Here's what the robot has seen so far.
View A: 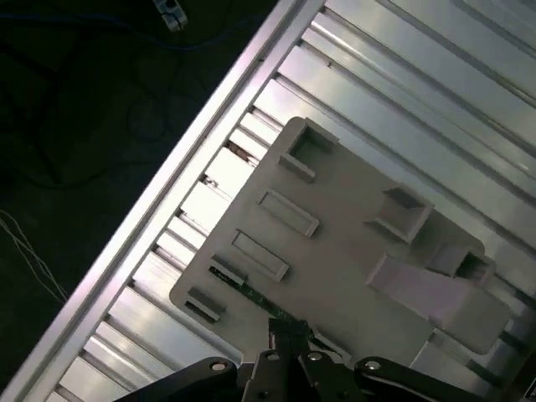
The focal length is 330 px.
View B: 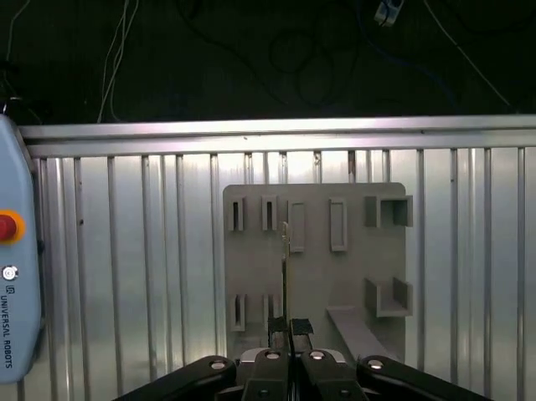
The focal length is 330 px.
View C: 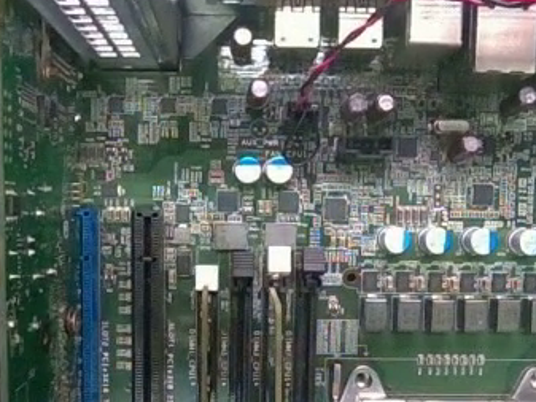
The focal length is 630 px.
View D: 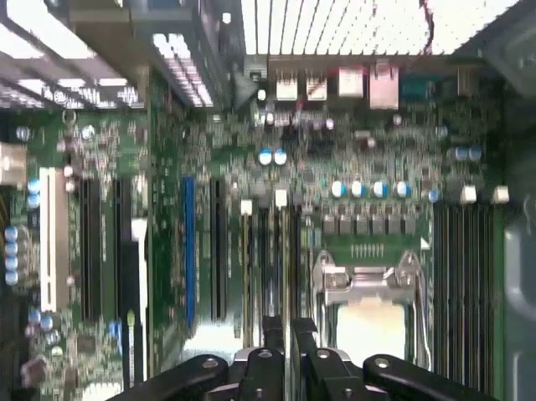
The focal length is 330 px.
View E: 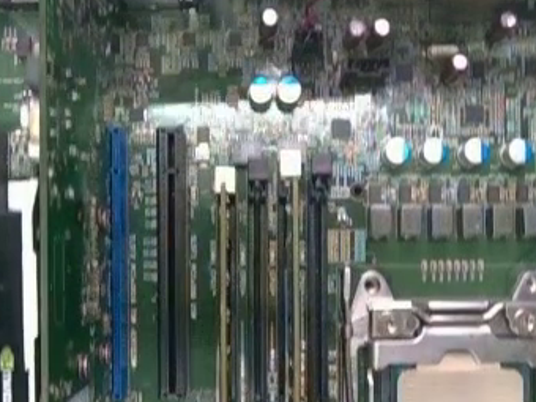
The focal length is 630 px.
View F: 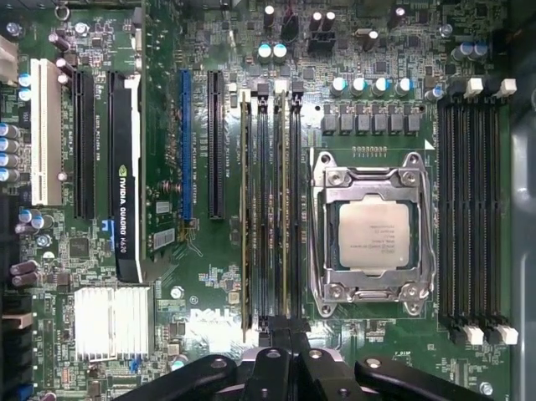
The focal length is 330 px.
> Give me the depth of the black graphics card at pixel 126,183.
0.137 m
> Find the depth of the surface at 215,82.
0.202 m
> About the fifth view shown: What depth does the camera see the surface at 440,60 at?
0.220 m
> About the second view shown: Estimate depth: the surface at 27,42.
1.191 m
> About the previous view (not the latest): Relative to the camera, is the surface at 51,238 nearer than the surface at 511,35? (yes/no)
yes
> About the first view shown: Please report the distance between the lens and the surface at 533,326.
0.304 m
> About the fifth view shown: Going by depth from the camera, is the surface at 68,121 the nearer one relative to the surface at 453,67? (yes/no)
yes
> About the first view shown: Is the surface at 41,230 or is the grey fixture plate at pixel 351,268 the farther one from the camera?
the surface at 41,230
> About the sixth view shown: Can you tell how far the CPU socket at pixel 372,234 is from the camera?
0.201 m
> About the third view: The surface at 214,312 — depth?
0.191 m
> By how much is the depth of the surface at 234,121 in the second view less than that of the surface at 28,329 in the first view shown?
0.745 m
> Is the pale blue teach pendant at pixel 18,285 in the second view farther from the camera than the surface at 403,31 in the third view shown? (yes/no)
yes
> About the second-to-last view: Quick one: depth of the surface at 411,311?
0.209 m
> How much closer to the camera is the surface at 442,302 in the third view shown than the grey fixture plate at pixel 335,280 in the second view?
0.184 m
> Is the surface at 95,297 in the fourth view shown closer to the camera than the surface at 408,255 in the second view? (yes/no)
yes
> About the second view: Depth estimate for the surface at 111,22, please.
1.185 m
